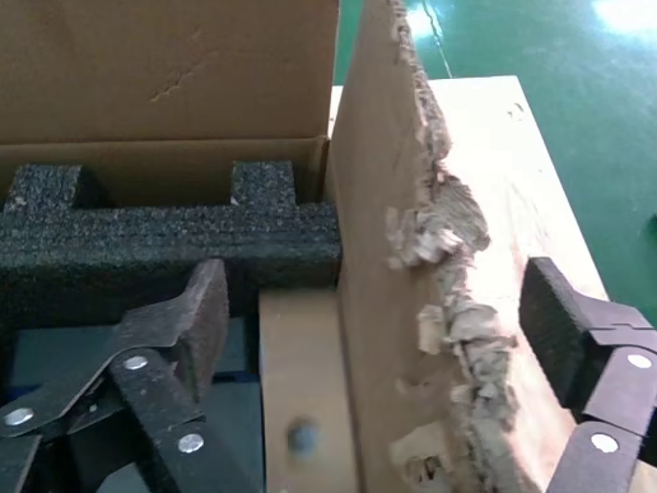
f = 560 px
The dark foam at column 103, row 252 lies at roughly 13 inches from the camera.
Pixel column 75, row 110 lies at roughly 13 inches from the camera.
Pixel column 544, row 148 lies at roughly 53 inches from the camera.
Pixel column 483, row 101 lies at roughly 55 inches from the camera.
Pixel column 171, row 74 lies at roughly 12 inches from the camera.
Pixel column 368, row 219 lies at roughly 11 inches from the camera.
